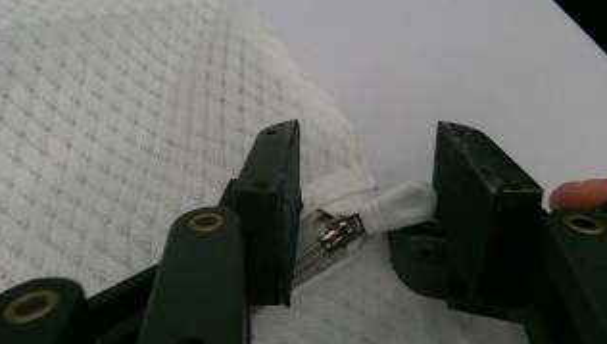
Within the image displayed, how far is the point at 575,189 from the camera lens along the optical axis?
0.130 meters

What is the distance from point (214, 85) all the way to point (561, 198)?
0.131 metres

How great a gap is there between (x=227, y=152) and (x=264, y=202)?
0.074 metres

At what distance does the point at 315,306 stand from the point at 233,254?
0.203 feet

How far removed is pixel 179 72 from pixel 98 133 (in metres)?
0.039

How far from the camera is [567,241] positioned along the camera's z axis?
0.216 feet

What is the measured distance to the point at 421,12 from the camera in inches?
9.16

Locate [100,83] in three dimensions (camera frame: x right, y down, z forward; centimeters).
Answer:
(-7.2, -3.2, 15.1)

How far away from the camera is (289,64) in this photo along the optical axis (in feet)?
0.591

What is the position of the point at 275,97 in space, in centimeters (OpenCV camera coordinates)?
(-1.1, -3.1, 17.0)

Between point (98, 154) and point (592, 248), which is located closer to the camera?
point (592, 248)

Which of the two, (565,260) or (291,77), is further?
(291,77)

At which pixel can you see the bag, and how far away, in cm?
[64,62], 14.9 cm

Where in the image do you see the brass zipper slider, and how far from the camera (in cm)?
(342, 227), 12.5 cm

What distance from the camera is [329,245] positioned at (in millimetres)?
122

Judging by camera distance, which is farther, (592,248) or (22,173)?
(22,173)

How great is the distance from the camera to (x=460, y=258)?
0.092 meters

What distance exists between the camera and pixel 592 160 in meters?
0.228

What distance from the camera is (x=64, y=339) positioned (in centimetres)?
5.5
